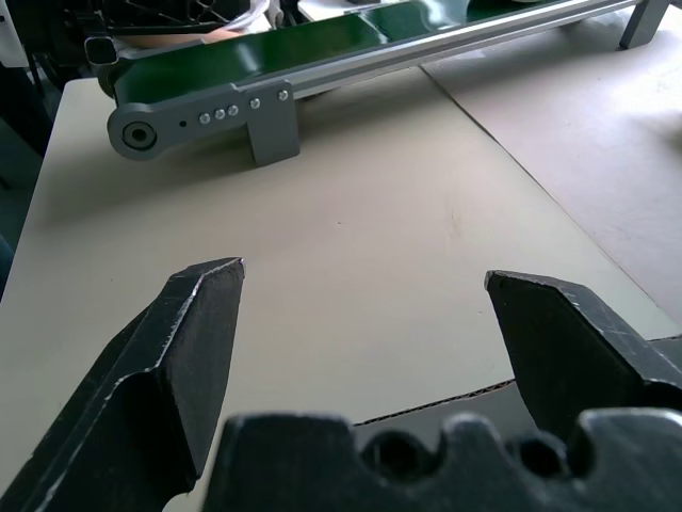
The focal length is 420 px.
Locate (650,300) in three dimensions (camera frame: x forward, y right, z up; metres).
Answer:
(0.251, 0.190, -0.027)

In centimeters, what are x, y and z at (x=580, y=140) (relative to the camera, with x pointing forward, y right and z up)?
(36.6, 21.4, 10.1)

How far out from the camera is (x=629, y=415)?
5.2cm

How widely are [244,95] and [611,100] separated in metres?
0.354

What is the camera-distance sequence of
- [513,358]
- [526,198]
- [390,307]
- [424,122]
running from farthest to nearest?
[424,122] → [526,198] → [390,307] → [513,358]

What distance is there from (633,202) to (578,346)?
306 millimetres

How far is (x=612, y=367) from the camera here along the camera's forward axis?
6.3 centimetres

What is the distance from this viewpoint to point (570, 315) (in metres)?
0.071

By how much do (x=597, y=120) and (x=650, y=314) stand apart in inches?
8.69

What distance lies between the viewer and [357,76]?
0.329m

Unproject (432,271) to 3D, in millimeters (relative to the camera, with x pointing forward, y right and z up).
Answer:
(274, 62, -10)

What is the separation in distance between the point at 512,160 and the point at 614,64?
0.228 metres

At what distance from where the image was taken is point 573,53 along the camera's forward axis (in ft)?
1.565

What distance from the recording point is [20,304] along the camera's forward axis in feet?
0.816

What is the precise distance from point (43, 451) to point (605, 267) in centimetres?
30.5

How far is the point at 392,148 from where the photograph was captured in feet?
1.216

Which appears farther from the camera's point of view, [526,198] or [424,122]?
[424,122]

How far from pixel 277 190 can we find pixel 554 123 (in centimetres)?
26.4

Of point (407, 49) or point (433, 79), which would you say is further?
point (433, 79)

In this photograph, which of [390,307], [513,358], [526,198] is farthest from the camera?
[526,198]

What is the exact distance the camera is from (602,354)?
0.211 feet

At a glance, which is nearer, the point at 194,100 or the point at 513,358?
the point at 513,358

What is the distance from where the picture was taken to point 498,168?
1.141 ft
